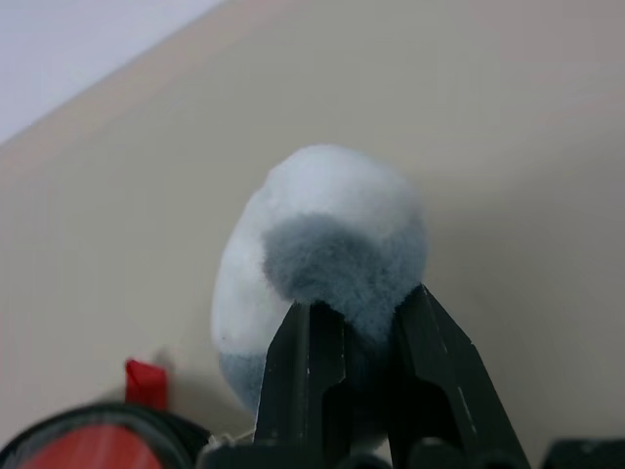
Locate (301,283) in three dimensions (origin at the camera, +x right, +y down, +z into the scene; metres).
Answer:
(-0.001, 0.009, 0.070)

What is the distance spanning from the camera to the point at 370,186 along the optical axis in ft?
0.26

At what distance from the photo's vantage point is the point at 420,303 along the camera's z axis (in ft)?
0.23

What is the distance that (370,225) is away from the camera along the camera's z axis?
72 millimetres

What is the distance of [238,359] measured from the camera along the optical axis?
9.3 cm

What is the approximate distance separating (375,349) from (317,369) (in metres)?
0.01

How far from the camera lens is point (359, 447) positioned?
7.5cm

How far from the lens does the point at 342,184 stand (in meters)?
0.08

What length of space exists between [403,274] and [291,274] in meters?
0.02

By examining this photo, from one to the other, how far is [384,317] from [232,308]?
0.04m

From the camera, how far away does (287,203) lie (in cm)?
8.1

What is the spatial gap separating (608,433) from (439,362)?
102 mm

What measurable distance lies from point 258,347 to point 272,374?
0.085 ft

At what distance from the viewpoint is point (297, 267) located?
2.76 inches

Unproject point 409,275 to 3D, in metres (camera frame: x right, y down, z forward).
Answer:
(0.019, 0.008, 0.073)

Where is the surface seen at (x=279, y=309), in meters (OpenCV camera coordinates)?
(-0.006, 0.016, 0.081)

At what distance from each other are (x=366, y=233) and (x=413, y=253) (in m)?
0.01

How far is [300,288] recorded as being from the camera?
2.76 inches
